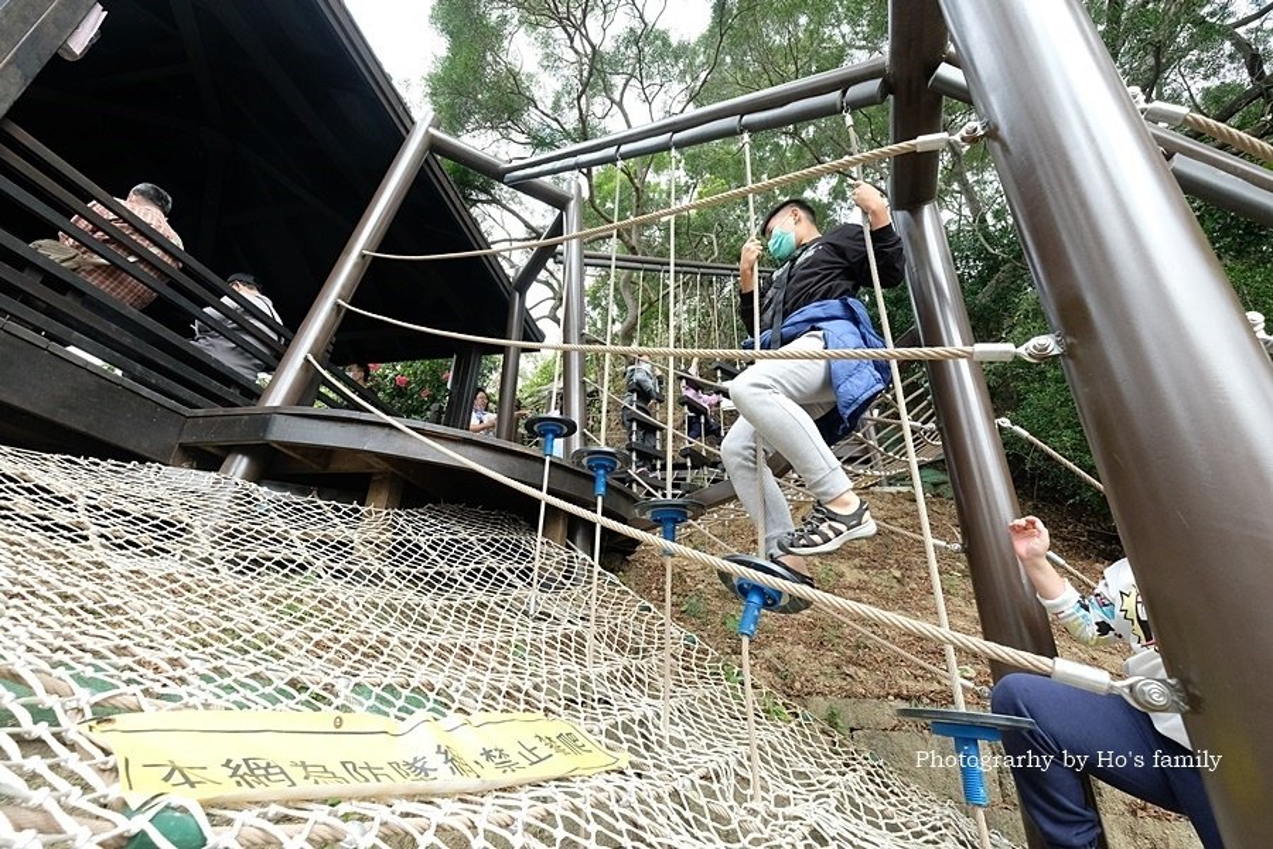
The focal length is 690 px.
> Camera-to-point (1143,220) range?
1101 mm.
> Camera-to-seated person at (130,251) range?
3546 mm.
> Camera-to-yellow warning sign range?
1332 mm.
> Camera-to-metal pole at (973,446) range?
2310 mm.
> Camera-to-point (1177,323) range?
1035 mm.
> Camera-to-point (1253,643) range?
905 mm.
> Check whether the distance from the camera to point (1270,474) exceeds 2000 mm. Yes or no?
No.
